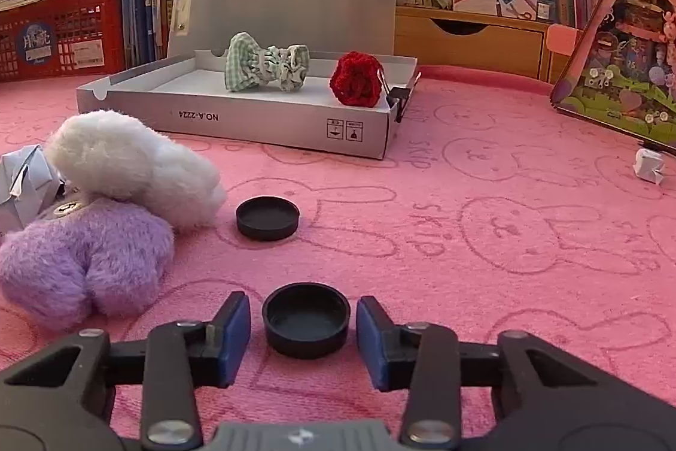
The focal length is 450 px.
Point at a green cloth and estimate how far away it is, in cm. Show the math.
Position in the image: (252, 65)
Edges: (226, 62), (308, 62)
Size in pixels = 308 - 226 = 82 px
Actual size ≈ 9.0 cm
Distance from the camera = focal length * actual size / size in pixels = 450 * 9.0 / 82 = 49.4 cm
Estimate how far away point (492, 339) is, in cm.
16.2
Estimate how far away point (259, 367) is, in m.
0.156
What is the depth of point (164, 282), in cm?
19.7
